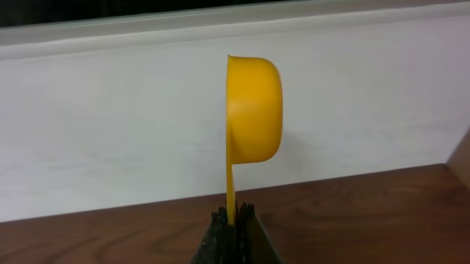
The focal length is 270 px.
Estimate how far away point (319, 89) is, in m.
0.458
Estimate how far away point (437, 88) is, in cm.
49.0
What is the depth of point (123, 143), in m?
0.476
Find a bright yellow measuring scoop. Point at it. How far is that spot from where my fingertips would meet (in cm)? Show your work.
Where the fingertips would meet: at (227, 238), depth ≈ 9.5 cm
Bright yellow measuring scoop: at (253, 77), depth ≈ 11.2 cm
Forward = object depth − fingertip depth = 11.2 − 9.5 = 1.7 cm
Right of the fingertips ≈ 1.1 cm
Down from the fingertips ≈ -6.1 cm
Distance = √(forward² + right² + down²) = √(1.7² + 1.1² + (-6.1)²) = 6.4 cm
